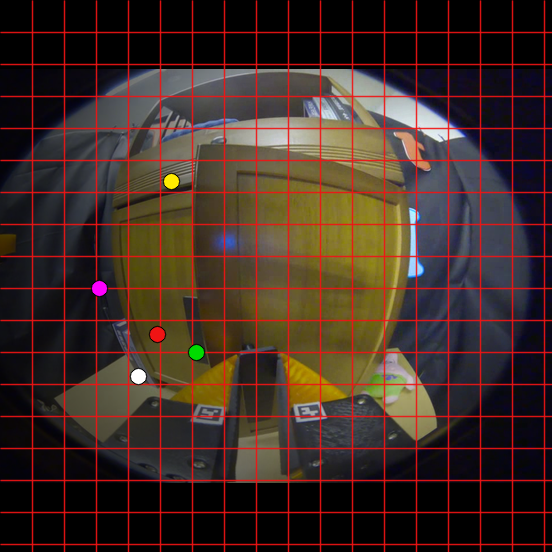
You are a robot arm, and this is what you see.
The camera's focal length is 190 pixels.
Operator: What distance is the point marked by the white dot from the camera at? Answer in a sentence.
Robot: From the viewpoint of this photo, the point marked by the white dot is 42.0 cm away.
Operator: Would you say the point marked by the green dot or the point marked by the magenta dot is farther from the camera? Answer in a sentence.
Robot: Depth comparison of the point marked by the green dot and the point marked by the magenta dot: the farther is the point marked by the magenta dot.
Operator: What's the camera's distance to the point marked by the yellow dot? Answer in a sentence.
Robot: Looking through the camera, the point marked by the yellow dot is about 23.7 cm away.
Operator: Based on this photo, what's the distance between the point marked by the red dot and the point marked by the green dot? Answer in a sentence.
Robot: The distance from the point marked by the red dot to the point marked by the green dot is 11.1 cm.
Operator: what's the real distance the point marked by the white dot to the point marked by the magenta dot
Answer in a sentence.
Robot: In the real scene, the point marked by the white dot and the point marked by the magenta dot are separated by 46.5 cm, point to point.
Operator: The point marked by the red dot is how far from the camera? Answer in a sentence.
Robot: From where the picture was taken, the point marked by the red dot is about 31.1 cm away.
